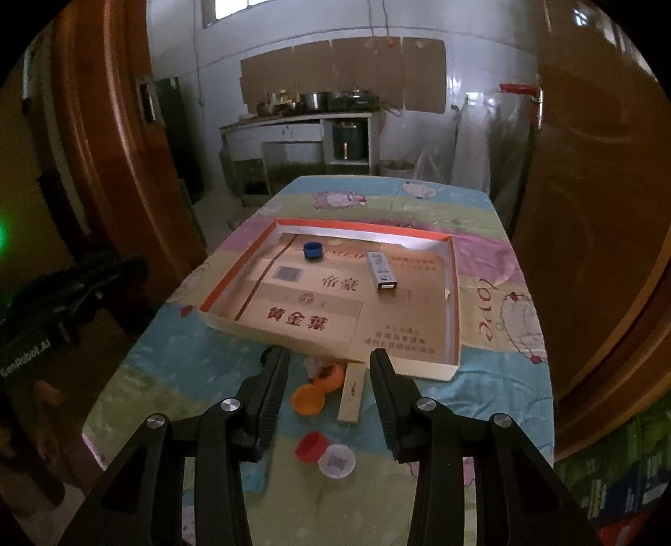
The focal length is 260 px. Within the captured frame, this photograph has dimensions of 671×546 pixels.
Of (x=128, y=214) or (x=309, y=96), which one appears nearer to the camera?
(x=128, y=214)

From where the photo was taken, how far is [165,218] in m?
0.33

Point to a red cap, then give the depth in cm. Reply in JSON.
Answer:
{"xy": [311, 445], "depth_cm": 18.0}

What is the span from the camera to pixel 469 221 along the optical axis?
457mm

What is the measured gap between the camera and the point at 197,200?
98.90 inches

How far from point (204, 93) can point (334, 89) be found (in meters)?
1.42

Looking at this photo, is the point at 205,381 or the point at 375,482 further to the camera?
the point at 205,381

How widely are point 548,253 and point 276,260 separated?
82.7cm

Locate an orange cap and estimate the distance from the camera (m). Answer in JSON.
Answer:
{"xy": [309, 398], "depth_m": 0.224}

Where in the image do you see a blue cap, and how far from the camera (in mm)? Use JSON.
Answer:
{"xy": [313, 250], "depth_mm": 404}

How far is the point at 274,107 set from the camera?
1.53m

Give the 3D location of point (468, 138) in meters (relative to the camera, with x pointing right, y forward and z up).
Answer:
(0.743, 1.084, 0.801)

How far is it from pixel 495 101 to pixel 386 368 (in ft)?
7.37

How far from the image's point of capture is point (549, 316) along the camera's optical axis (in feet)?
1.84

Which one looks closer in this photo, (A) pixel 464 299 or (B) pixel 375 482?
(B) pixel 375 482

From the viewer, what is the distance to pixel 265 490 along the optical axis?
167 millimetres

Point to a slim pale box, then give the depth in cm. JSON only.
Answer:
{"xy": [351, 397], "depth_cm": 21.6}

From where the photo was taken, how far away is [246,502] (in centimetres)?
15.8

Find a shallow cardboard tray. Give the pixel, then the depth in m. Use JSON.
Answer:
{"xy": [455, 294], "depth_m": 0.283}

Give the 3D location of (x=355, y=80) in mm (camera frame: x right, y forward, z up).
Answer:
(196, 1570, 1651)

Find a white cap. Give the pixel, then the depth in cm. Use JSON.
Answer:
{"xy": [336, 460], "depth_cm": 18.0}

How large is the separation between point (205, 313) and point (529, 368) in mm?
389

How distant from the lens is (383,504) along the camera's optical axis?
0.15 metres
